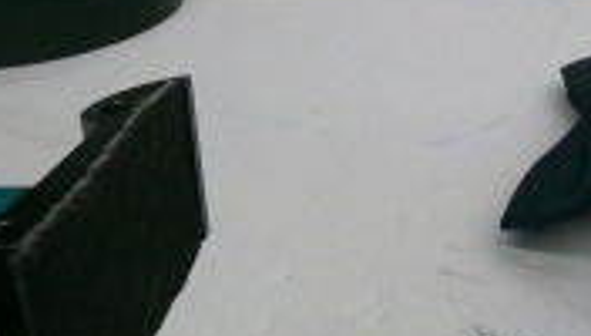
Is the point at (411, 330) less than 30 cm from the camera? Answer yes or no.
Yes.
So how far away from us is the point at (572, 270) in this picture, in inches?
7.7
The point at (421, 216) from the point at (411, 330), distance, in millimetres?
49
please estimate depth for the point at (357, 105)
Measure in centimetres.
29.7
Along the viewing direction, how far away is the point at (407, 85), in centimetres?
30.7
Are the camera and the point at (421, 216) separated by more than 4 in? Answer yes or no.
Yes.
